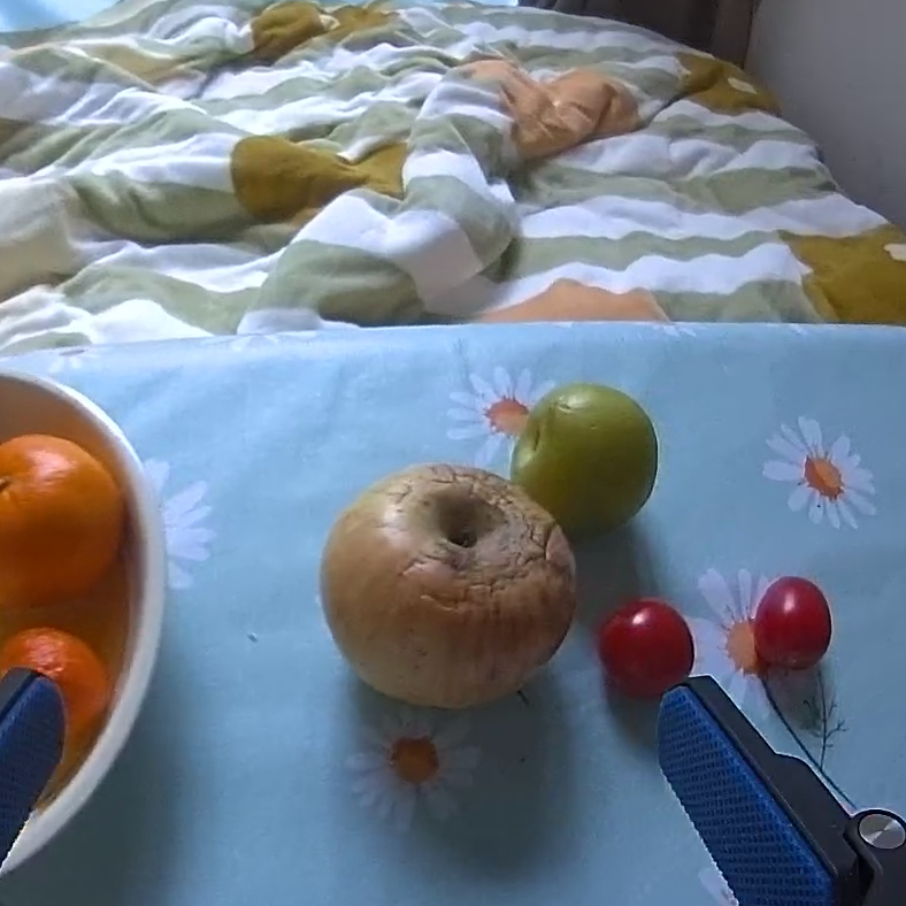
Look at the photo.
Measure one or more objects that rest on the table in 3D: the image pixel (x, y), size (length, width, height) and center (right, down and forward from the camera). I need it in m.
- yellow onion: [444, 585]; [0.064, 0.064, 0.063]; [-0.003, 0.046, 0.202] m
- red cherry tomato: [791, 622]; [0.031, 0.026, 0.024]; [0.121, 0.062, 0.231] m

